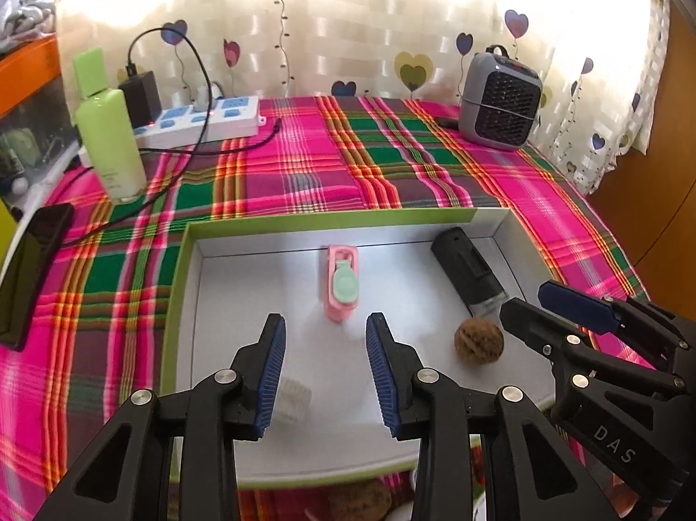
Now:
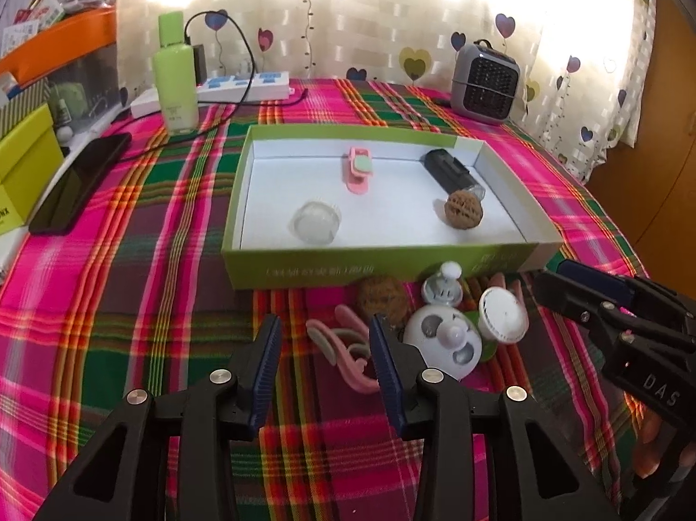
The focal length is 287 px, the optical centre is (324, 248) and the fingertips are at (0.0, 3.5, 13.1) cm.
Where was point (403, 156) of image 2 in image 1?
[403, 239]
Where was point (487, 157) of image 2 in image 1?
[510, 231]
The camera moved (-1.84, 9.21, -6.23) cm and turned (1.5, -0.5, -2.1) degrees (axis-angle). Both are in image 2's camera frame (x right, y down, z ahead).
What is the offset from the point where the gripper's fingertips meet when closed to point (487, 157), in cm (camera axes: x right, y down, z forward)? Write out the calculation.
Match in image 1: (510, 231)
Lens distortion: too large to triangulate
Depth by eye: about 25.3 cm
Right of the camera: about 16.9 cm
Down from the camera: about -9.5 cm
From the fingertips = (right, down, depth) - fingertips = (16.9, -9.5, 25.3) - (0.0, 3.5, 13.1) = (16.9, -13.0, 12.2) cm
Between the fingers? no
